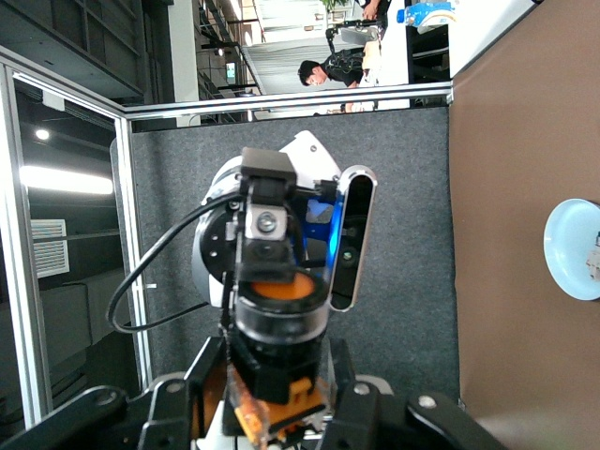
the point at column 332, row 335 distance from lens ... 1382 mm
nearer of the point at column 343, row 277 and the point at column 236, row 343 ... the point at column 236, row 343
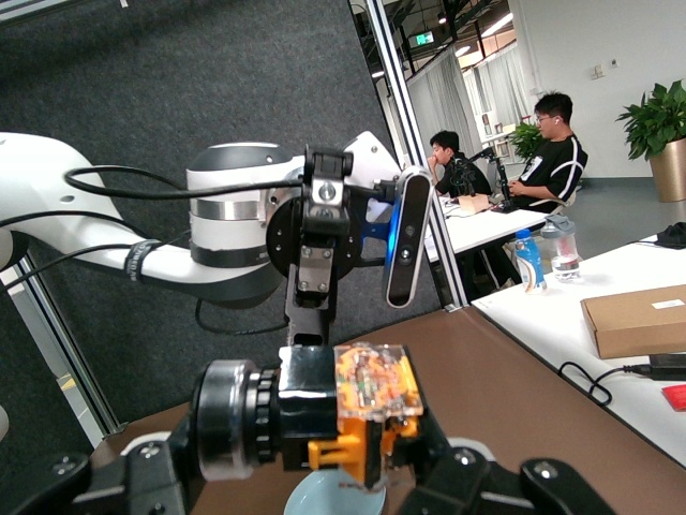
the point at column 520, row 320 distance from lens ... 1114 mm
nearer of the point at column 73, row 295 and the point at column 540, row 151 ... the point at column 73, row 295
